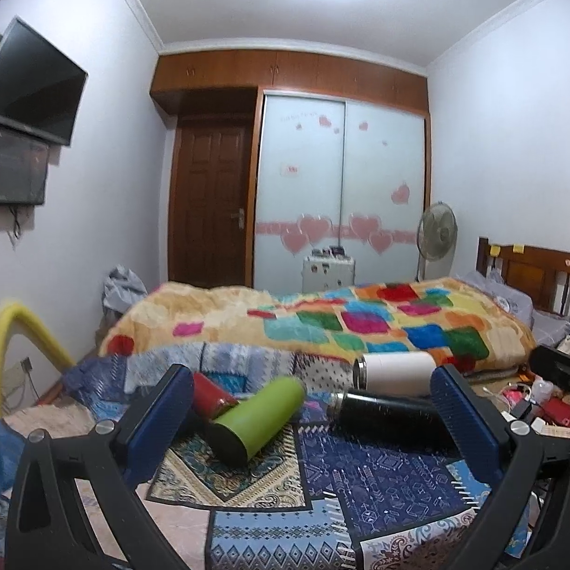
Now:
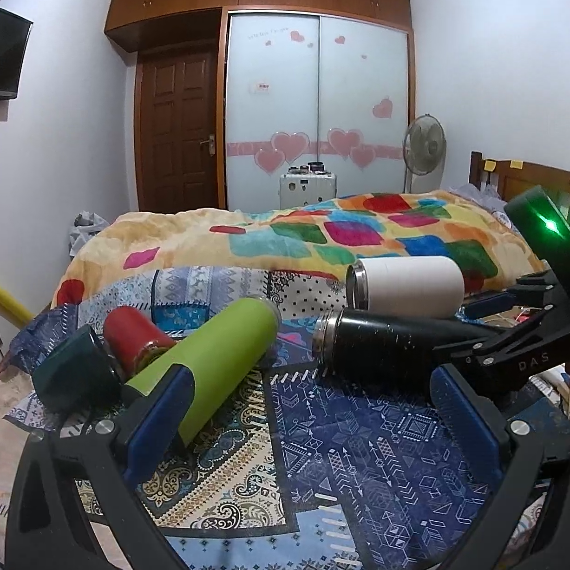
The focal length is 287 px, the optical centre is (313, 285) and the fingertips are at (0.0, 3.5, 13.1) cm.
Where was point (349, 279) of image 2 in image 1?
[355, 368]
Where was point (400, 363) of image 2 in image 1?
[382, 423]
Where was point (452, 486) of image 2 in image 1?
[406, 494]
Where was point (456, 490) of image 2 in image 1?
[409, 497]
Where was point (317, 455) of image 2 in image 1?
[326, 472]
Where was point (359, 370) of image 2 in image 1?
[356, 427]
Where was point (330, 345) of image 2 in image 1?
[338, 411]
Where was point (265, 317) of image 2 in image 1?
[296, 392]
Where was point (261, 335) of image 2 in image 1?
[294, 402]
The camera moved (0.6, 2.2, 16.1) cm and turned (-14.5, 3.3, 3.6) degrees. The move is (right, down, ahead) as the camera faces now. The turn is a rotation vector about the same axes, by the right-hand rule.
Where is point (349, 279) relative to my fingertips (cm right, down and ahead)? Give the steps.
Match in image 1: (355, 368)
Lens distortion: too large to triangulate
Estimated depth: about 35.1 cm
Right of the camera = (x - centre x) * depth / focal length = (349 - 313) * 35.1 / 287 = 4.4 cm
Down from the camera = (y - centre y) * depth / focal length = (279 - 285) * 35.1 / 287 = -0.7 cm
Offset = (right, down, depth) - fingertips = (4.4, -0.7, 35.1) - (0.0, 3.5, 13.1) = (4.4, -4.2, 22.0) cm
Between the fingers? no
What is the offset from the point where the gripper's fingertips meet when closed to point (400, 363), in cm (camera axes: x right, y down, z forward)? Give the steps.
Match in image 1: (382, 423)
Lens distortion: too large to triangulate
Estimated depth: about 23.1 cm
Right of the camera: about 7.5 cm
Down from the camera: about 6.7 cm
Offset = (right, down, depth) - fingertips = (7.5, 6.7, 23.1) - (0.0, 3.5, 13.1) = (7.5, 3.2, 10.0) cm
Between the fingers? no
